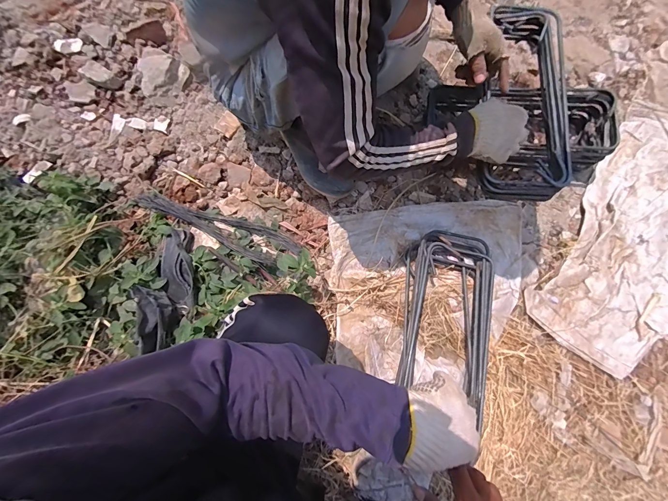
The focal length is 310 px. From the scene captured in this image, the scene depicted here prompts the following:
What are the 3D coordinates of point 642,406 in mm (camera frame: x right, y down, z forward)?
(689, 350, 688)

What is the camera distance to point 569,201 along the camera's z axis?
30.53 inches

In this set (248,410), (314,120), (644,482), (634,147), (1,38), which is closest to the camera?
(248,410)

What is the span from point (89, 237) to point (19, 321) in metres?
0.232

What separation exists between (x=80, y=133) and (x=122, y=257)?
38.5cm

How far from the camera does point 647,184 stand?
0.766 metres

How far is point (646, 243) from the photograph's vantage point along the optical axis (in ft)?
2.393

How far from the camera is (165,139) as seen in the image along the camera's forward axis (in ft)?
2.609

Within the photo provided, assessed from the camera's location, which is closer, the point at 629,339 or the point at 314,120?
the point at 314,120

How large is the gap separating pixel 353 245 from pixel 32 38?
3.611 feet

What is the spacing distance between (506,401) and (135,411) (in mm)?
705

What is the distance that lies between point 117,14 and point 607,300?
1.486 m

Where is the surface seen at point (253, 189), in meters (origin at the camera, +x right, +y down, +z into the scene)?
(-0.199, -0.152, 0.761)

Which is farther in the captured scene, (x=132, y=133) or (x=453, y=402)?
(x=132, y=133)

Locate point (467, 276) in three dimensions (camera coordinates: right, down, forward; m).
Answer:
(0.317, 0.061, 0.729)

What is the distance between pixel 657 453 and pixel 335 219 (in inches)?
33.89

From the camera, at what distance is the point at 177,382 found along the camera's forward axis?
265mm

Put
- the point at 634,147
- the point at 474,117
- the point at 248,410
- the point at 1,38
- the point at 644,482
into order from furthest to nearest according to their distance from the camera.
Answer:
the point at 1,38
the point at 634,147
the point at 644,482
the point at 474,117
the point at 248,410

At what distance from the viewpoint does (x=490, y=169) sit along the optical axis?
59.8 centimetres

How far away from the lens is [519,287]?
73.8 cm

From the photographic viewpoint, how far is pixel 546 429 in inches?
26.14

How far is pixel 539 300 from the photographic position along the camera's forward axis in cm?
72.7
